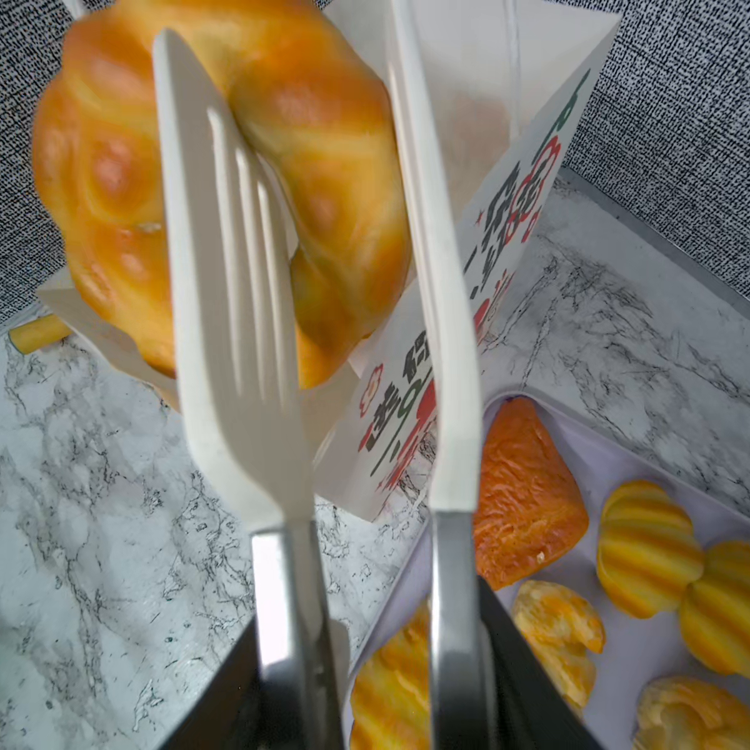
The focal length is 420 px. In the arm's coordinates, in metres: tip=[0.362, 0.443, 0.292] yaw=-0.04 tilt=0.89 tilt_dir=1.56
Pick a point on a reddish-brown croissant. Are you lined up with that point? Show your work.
Reddish-brown croissant: pixel (522, 500)
Going straight down, the gripper lands at: (390, 573)
Gap right in the picture ~ 0.100 m
Gap up in the picture ~ 0.047 m
Picture right, in the arm's axes = (cos(yaw), sin(yaw)) = (cos(-0.04), sin(-0.04)) = (0.999, -0.040)
Picture up, in the arm's axes = (-sin(yaw), cos(yaw)) = (0.040, 0.999)
Move = gap right * picture right + gap up * picture up = 0.100 * (0.999, -0.040) + 0.047 * (0.040, 0.999) = (0.102, 0.043) m
Goal = tip + move = (0.362, 0.443) + (0.102, 0.043) = (0.464, 0.486) m
Distance to move = sqrt(0.102**2 + 0.043**2) = 0.111 m
Lined up (within 0.02 m)? 0.111 >= 0.02, so no
